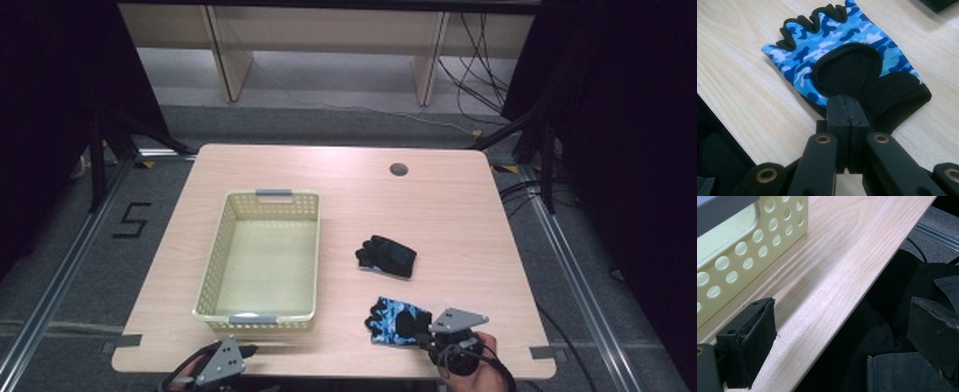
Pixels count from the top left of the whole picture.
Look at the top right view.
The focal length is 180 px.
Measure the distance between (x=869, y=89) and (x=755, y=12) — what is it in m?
0.135

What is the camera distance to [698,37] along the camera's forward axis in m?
0.160

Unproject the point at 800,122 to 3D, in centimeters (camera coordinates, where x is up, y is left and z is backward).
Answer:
(-1.8, 2.0, -12.7)

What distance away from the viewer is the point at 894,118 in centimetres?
11.6

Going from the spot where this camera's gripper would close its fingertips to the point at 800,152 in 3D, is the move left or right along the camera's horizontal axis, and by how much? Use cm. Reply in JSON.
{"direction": "left", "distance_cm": 2.5}

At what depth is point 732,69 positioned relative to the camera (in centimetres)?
14.6

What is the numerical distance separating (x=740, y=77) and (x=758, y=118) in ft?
0.133

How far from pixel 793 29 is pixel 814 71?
0.044 metres

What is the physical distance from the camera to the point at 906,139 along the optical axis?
0.122 metres

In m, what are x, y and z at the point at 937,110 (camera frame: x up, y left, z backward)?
(-0.009, -0.079, -0.129)

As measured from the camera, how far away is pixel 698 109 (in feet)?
0.785

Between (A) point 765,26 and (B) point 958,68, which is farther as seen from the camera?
(A) point 765,26

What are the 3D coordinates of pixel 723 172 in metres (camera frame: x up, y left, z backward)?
(-0.087, 0.122, -0.205)

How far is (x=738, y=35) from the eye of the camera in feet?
0.522

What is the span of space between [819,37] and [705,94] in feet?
0.334

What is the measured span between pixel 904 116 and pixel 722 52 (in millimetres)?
157

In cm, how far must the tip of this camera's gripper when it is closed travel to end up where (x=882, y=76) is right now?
4.0

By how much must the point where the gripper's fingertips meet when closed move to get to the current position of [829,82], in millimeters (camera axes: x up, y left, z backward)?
(18, 6, -11)

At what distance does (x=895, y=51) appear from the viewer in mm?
134

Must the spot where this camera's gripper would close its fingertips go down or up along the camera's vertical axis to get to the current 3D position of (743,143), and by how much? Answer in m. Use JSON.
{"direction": "down", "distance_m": 0.025}

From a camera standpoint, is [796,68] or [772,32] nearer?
[796,68]

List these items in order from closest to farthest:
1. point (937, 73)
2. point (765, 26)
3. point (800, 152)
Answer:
point (800, 152) < point (937, 73) < point (765, 26)

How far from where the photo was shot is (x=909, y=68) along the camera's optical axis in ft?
0.426

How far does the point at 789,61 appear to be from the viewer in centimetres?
13.7

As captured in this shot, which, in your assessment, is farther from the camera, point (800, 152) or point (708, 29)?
point (708, 29)

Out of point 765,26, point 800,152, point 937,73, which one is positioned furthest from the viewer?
point 765,26

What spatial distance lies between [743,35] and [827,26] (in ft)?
0.254
